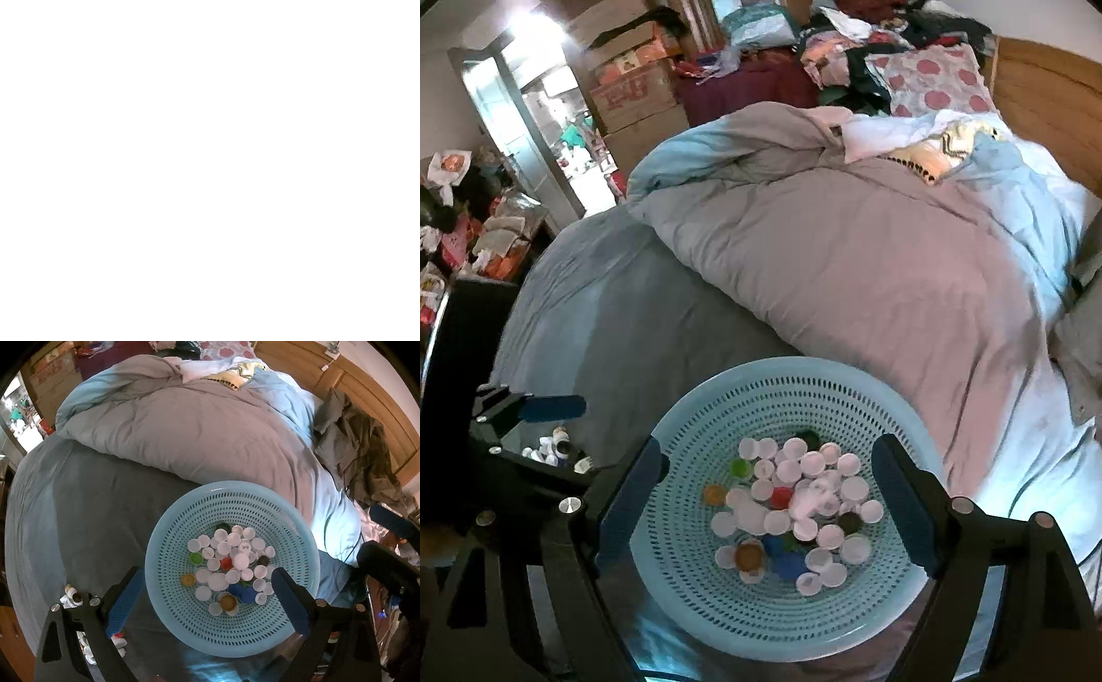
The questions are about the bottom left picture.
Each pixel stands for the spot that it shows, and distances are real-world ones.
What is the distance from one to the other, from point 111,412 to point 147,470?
0.332m

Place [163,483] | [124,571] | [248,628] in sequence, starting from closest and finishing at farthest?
[248,628]
[124,571]
[163,483]

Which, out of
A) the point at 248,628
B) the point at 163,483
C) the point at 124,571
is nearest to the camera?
the point at 248,628

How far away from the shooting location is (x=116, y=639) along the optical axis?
0.266m

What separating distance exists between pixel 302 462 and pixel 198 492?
1.106 feet

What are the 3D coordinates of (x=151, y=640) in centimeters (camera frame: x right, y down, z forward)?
(-14.3, 30.0, 30.3)

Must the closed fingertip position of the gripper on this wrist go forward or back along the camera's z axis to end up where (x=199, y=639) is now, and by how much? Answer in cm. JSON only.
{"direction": "forward", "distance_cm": 9.9}

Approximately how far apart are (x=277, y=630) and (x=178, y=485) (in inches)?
17.44

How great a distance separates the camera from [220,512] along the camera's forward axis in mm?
388

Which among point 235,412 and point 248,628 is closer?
point 248,628

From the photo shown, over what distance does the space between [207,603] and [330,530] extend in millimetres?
389

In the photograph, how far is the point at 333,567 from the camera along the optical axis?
1.299ft

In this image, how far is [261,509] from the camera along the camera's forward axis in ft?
1.213

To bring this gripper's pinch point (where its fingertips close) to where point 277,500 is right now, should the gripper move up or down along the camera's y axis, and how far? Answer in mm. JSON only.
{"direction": "up", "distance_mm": 82}

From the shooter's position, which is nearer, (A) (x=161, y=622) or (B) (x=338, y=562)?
(A) (x=161, y=622)

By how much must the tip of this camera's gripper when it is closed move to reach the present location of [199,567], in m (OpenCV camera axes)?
(-0.020, 0.074, 0.239)

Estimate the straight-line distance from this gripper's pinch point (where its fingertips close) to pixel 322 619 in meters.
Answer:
0.097

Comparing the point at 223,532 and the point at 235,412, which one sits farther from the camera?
the point at 235,412

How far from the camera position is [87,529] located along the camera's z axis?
14.98 inches

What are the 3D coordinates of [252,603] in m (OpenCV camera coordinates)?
(0.109, 0.199, 0.344)

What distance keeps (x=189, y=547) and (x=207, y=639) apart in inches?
8.19

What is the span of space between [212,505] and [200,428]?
0.814ft

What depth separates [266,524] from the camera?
1.267 ft

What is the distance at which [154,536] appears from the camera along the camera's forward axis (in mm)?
282

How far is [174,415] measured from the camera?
448 millimetres

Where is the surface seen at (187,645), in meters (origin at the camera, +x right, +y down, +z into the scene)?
(-0.052, 0.309, 0.309)

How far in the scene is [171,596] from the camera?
0.963 ft
